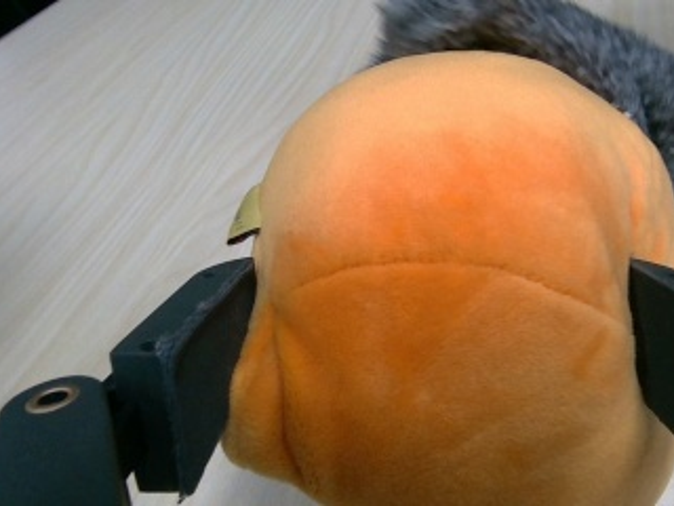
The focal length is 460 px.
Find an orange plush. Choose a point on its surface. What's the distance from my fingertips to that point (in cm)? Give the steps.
Where the fingertips would meet: pixel (432, 283), depth ≈ 11.4 cm
Orange plush: pixel (466, 192), depth ≈ 6.9 cm
Forward = object depth − fingertip depth = 6.9 − 11.4 = -4.5 cm
Right of the fingertips ≈ 0.1 cm
Down from the fingertips ≈ -1.7 cm
Distance = √(forward² + right² + down²) = √((-4.5)² + 0.1² + (-1.7)²) = 4.8 cm
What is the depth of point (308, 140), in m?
0.081
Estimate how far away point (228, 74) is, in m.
0.330
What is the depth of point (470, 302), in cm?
6.6
